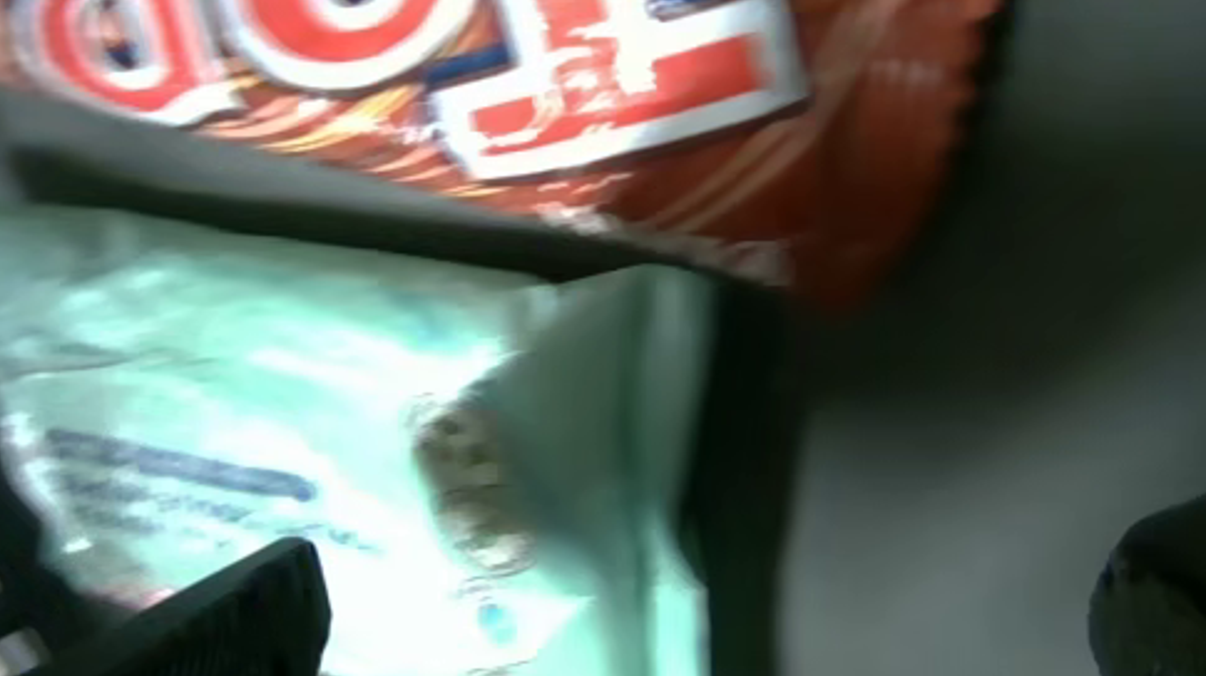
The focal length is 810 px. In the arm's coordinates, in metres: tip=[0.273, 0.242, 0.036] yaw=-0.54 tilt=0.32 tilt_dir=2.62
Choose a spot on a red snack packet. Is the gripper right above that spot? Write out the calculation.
Red snack packet: at (627, 43)
Where the gripper would land: (735, 497)
Gap right in the picture ≈ -0.006 m
Gap up in the picture ≈ 0.062 m
Picture right, in the arm's axes = (cos(yaw), sin(yaw)) = (cos(-0.54), sin(-0.54)) = (0.858, -0.514)
Picture up, in the arm's axes = (-sin(yaw), cos(yaw)) = (0.514, 0.858)
Move = gap right × picture right + gap up × picture up = -0.006 × (0.858, -0.514) + 0.062 × (0.514, 0.858) = (0.027, 0.056) m
Target = tip + move = (0.273, 0.242) + (0.027, 0.056) = (0.300, 0.298) m
Distance to move = √(0.027² + 0.056²) = 0.062 m
Lined up (within 0.02 m)? 0.062 ≥ 0.02, so no
